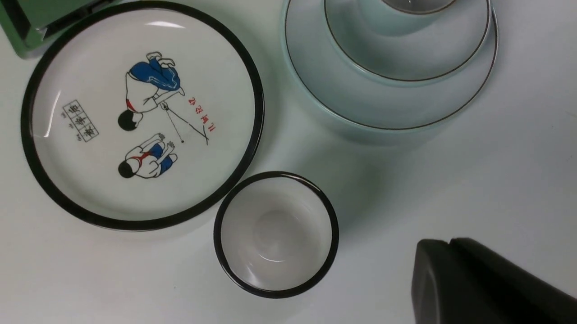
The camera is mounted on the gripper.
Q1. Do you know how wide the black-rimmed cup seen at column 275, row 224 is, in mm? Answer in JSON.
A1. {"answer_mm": 75}

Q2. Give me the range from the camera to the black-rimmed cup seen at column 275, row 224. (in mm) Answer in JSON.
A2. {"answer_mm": 315}

